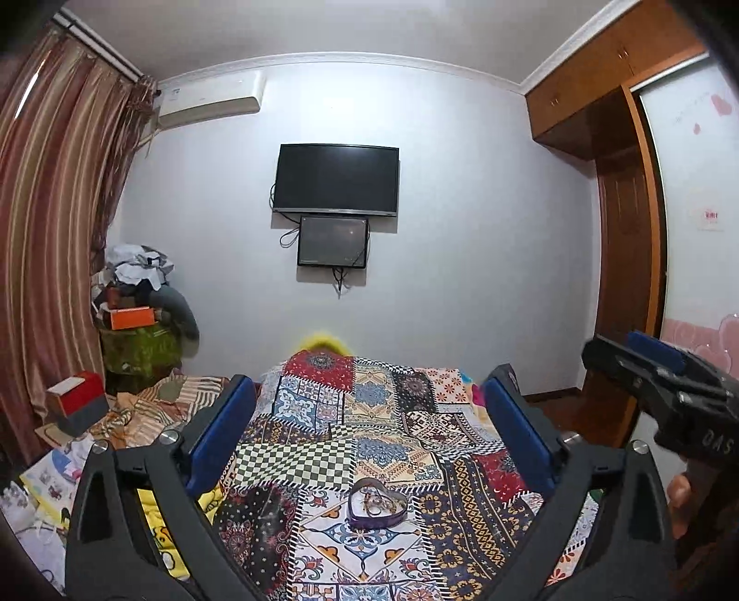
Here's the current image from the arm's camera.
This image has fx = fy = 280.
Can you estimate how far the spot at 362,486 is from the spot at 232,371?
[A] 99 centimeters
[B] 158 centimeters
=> B
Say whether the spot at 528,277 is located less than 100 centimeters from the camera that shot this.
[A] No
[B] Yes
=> A
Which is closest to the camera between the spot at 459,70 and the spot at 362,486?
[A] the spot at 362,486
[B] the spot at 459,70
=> A
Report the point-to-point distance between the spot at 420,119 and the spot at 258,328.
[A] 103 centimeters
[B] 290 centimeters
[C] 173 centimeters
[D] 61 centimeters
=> C
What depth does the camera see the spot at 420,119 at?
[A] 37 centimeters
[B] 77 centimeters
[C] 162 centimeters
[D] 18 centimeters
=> C
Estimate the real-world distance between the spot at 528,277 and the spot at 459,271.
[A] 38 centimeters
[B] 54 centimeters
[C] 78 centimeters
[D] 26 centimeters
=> B
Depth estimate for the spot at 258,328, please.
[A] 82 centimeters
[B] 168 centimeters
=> B
